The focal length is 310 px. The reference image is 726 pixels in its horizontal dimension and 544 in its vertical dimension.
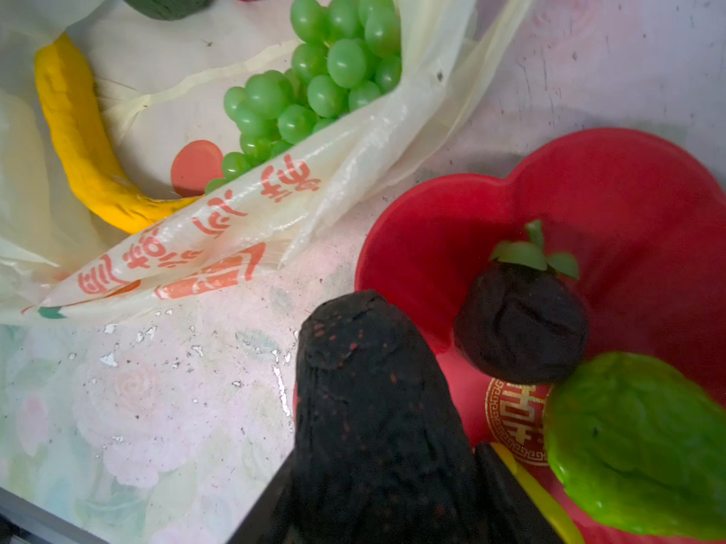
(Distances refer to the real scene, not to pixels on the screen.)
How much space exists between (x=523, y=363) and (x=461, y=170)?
116 mm

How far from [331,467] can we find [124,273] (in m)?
0.155

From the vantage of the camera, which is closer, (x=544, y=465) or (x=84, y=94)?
(x=544, y=465)

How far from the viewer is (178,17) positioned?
23.2 centimetres

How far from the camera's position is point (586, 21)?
177mm

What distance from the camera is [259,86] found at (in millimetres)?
157

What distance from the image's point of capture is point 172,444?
23.1 centimetres

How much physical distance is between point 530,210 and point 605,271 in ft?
0.185

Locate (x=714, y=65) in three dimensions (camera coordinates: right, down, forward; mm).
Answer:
(197, -109, 159)

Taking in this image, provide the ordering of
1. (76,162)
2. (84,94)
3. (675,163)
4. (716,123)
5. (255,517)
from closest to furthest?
1. (255,517)
2. (675,163)
3. (716,123)
4. (76,162)
5. (84,94)

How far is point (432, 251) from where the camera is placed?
0.166m

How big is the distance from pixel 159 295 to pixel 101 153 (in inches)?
5.35

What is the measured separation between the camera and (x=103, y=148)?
9.31 inches

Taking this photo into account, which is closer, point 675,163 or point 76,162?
point 675,163

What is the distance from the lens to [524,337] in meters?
0.126

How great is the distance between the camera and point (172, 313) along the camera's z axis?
0.238m

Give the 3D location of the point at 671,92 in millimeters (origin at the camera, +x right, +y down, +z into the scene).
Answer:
(176, -96, 164)
